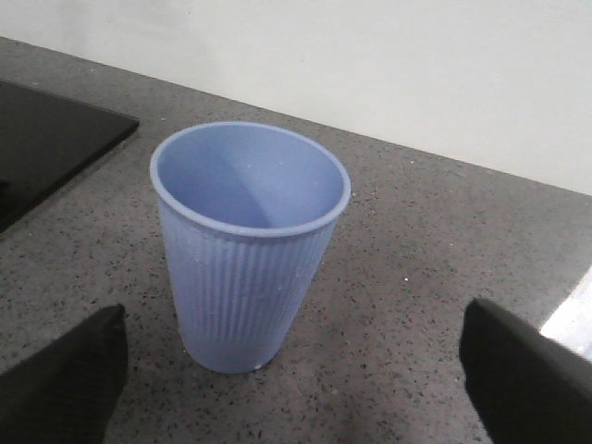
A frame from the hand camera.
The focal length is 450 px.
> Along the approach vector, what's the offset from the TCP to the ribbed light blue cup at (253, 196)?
Something like 0.13 meters.
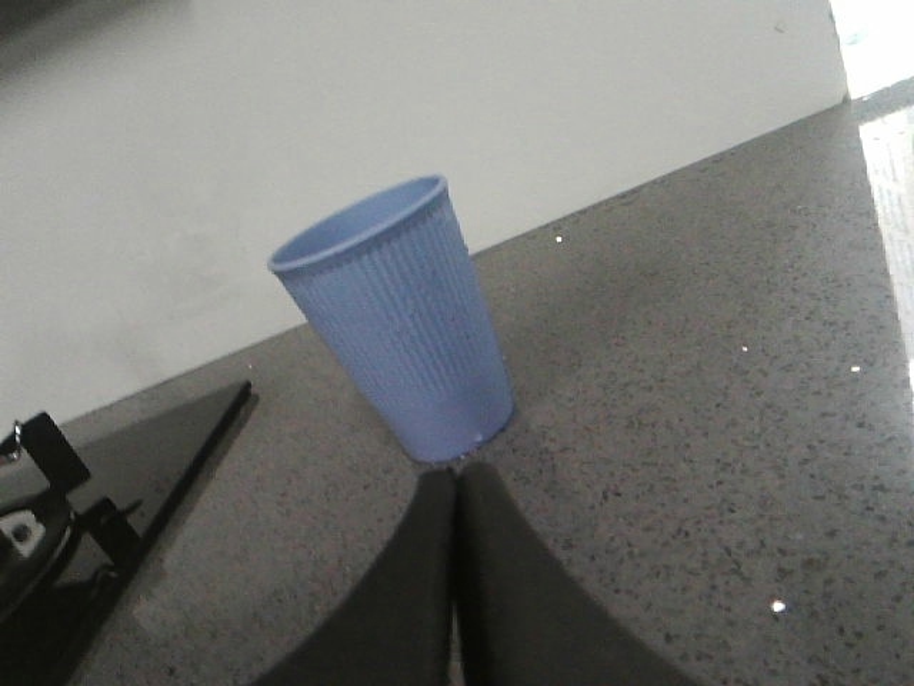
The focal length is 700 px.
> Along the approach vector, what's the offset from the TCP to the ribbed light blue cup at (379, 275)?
Something like 0.15 meters.
